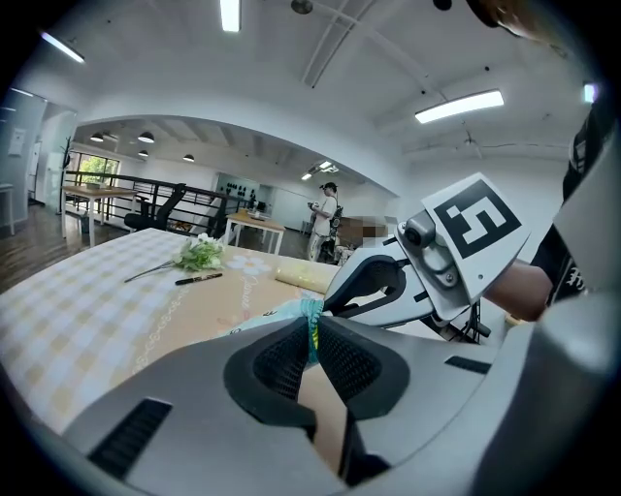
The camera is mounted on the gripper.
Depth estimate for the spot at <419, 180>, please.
About 297.2 cm.
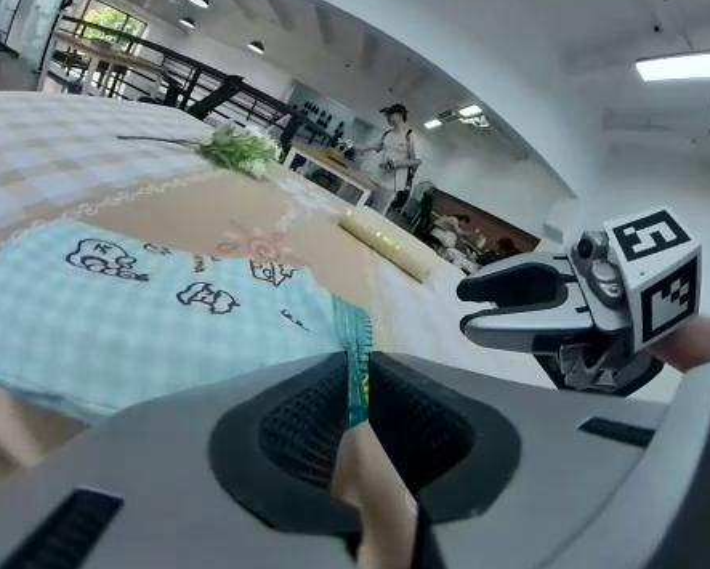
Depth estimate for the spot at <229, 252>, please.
About 24.5 cm.
